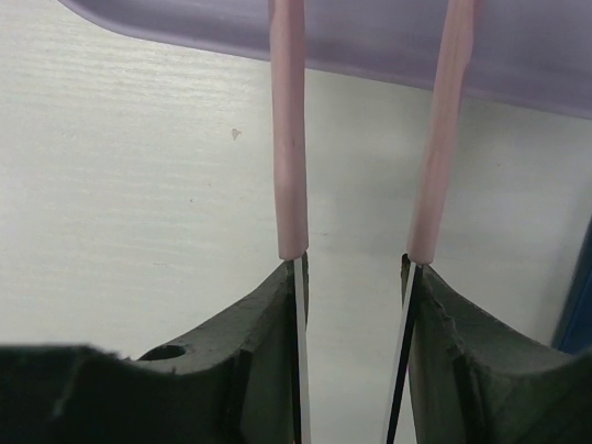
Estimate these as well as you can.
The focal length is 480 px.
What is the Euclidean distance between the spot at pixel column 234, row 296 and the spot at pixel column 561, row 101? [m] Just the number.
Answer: 0.138
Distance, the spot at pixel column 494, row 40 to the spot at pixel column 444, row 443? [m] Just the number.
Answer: 0.113
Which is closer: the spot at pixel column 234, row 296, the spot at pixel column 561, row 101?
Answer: spot at pixel column 561, row 101
